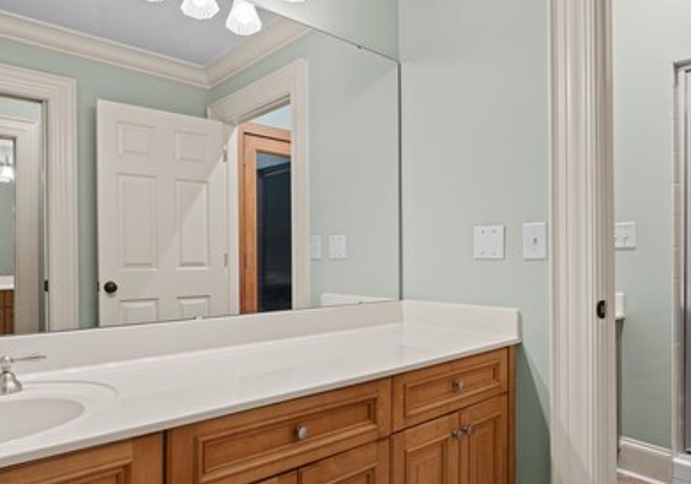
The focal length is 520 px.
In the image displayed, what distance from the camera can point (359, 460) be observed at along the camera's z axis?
4.24 feet

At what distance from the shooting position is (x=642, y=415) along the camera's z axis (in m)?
2.52

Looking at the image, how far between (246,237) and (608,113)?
125cm

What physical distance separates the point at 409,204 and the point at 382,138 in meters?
0.30

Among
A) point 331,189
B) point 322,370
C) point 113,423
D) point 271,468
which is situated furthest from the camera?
point 331,189

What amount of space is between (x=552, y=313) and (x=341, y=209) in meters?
0.87

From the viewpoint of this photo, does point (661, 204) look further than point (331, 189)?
Yes

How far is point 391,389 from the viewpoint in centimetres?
138

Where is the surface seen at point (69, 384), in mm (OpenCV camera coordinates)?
(-650, 336, 1191)

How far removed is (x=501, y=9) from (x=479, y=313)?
3.60 feet

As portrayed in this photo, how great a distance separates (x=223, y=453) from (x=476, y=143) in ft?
4.71

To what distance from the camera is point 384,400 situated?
1.36 m

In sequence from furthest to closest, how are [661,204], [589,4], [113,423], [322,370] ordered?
[661,204] > [589,4] > [322,370] > [113,423]

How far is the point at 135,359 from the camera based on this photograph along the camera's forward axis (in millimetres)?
1470

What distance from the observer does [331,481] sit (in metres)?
1.22

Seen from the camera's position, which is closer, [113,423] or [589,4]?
[113,423]

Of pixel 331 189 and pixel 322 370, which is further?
pixel 331 189

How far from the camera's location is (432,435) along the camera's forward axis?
4.87 ft

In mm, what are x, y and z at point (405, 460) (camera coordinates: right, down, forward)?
(163, 600, 1410)

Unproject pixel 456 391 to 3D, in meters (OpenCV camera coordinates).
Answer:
(0.34, 0.46, 1.59)

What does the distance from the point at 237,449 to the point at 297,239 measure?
104cm

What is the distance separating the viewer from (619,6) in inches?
104

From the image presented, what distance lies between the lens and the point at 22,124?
1.36 meters
